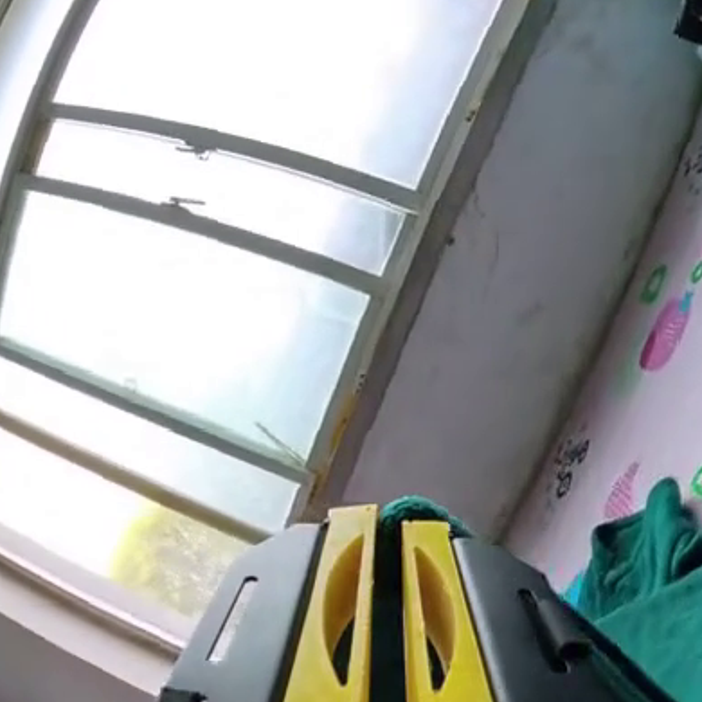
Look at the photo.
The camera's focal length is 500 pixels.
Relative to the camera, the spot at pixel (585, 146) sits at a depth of 1.04 meters.
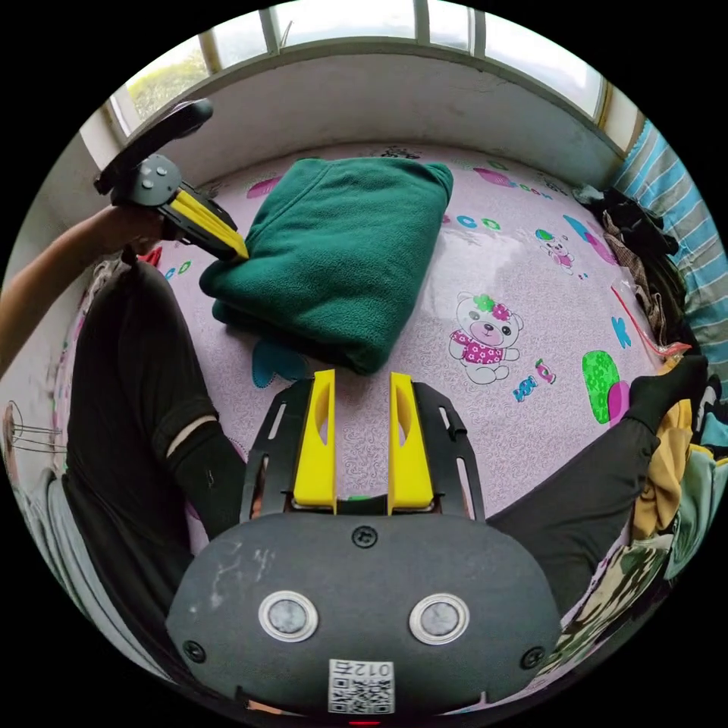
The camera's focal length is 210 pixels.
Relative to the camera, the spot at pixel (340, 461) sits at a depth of 0.22 meters.
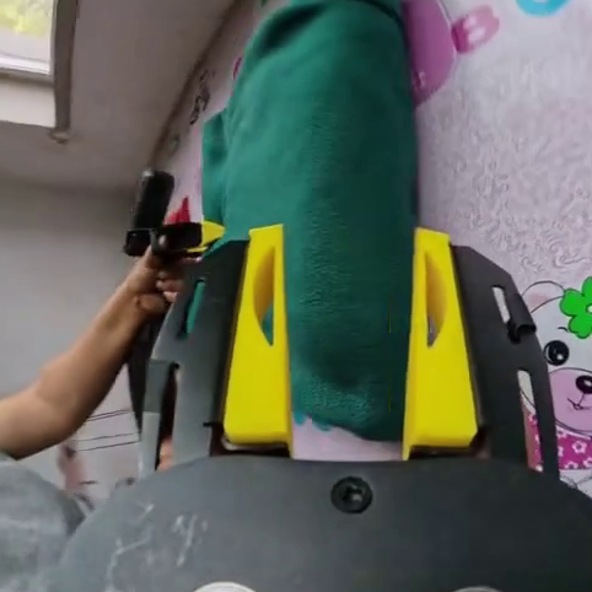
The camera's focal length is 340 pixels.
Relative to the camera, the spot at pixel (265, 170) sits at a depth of 0.23 meters.
